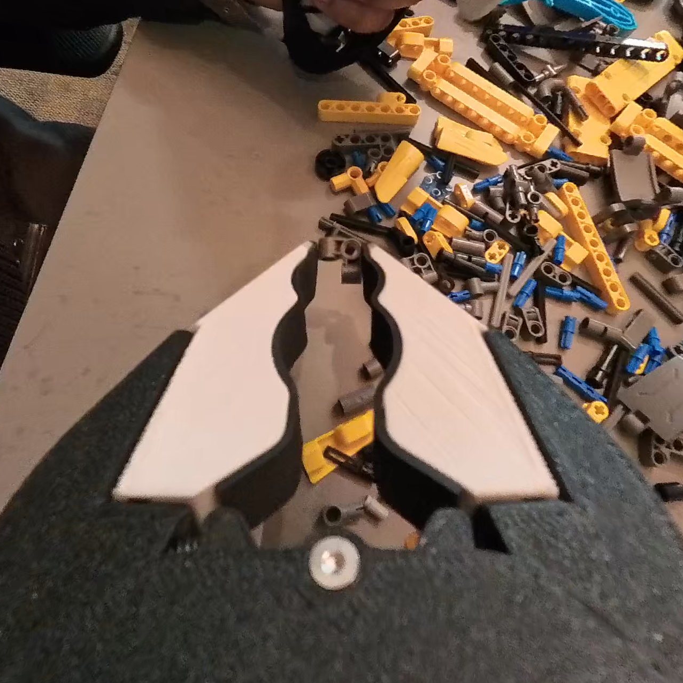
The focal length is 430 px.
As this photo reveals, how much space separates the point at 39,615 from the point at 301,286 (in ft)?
0.268

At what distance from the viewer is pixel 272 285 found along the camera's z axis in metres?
0.111

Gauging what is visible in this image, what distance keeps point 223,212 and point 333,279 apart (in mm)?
63

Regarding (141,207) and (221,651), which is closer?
(221,651)

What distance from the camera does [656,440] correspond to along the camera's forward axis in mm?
190

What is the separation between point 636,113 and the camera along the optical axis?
221mm

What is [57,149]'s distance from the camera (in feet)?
1.077

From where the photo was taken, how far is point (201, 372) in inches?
3.40

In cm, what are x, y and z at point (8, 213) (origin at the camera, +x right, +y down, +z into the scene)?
(-23.2, -9.3, 29.2)

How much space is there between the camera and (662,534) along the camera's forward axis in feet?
0.206

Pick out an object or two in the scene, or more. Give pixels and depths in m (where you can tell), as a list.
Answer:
- small grey connector (341, 248)
- grey table (177, 222): 0.199 m

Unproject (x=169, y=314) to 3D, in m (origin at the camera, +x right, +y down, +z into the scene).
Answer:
(-0.076, -0.014, 0.189)

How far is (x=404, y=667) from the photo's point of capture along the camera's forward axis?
0.048 metres

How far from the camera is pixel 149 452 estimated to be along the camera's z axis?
72 millimetres

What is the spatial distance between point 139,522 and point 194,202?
0.172 meters

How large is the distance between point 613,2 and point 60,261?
1.160ft
